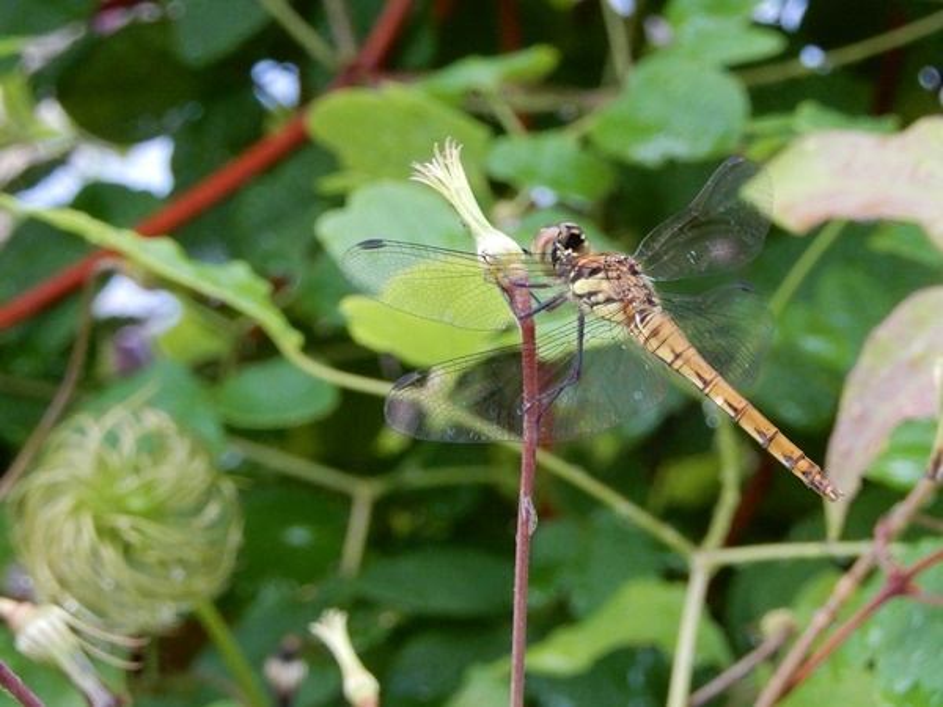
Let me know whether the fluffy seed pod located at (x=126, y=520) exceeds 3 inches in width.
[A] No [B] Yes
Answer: A
